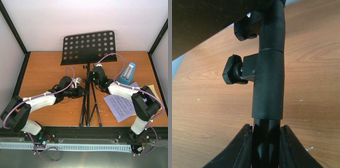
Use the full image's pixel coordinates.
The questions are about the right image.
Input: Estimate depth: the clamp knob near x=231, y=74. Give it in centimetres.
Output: About 11.4 cm.
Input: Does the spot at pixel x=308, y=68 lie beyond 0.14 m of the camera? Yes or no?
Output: Yes.
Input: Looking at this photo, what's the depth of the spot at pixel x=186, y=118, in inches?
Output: About 15.7 in.
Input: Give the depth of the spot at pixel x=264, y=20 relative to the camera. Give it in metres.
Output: About 0.087 m.
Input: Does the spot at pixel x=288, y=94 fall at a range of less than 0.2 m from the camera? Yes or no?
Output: No.
